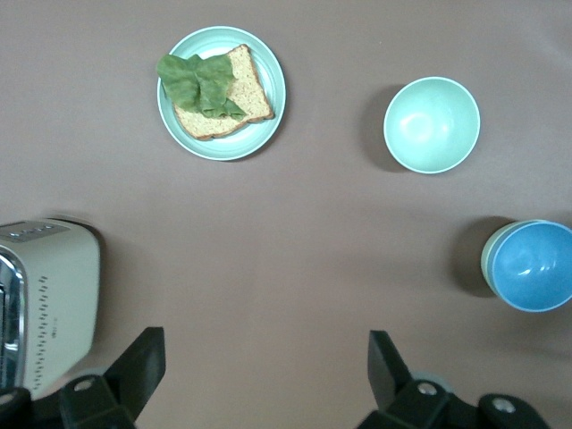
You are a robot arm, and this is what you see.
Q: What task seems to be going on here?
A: Making a sandwich
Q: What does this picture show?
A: A plate with bread and a green leaf, some green and blue bowls, and a toaster sit on a plain grey-brown surface, with black gripper fingers at the bottom edge.
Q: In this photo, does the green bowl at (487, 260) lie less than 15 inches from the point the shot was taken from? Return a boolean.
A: False
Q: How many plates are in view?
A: There is one plate.
